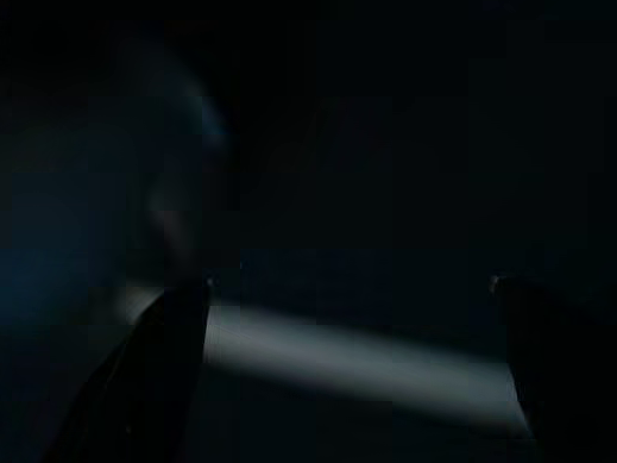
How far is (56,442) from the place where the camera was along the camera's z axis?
0.212ft

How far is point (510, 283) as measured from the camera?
99mm

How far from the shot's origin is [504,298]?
98 millimetres

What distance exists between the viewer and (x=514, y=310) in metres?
0.093
